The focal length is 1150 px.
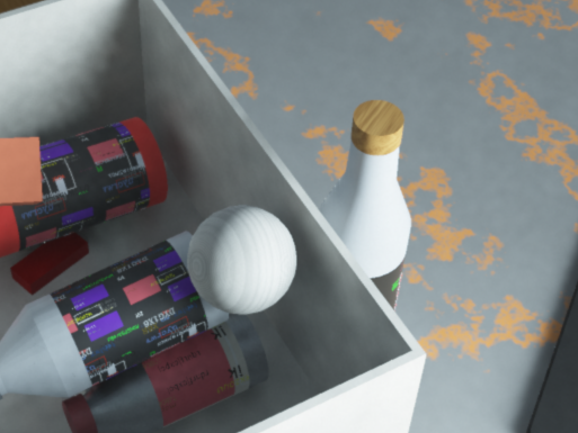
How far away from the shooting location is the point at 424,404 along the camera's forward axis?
2.685ft

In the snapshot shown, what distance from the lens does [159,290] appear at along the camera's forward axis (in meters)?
0.724

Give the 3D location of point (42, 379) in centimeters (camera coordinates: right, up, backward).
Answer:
(-15.2, -10.0, -71.2)

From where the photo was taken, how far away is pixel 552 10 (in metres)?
1.106

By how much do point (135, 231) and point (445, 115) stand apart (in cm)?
29.5

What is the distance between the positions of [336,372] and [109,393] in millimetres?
149

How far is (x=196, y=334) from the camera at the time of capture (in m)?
0.752

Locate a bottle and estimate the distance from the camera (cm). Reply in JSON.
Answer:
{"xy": [71, 195], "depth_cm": 83.7}

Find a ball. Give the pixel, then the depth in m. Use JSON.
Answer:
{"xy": [241, 260], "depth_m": 0.674}

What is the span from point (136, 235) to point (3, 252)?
111 millimetres

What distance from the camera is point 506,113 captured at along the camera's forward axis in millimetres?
1012

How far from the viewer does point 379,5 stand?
3.611 feet

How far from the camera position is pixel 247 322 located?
30.91 inches

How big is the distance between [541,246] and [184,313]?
0.326 metres

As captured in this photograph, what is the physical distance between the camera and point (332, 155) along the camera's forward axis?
3.182ft

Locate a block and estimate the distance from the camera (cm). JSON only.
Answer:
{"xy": [6, 172], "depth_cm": 77.4}

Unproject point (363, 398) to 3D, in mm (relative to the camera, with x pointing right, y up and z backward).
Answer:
(41, -101, -641)

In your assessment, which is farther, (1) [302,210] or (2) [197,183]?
(2) [197,183]
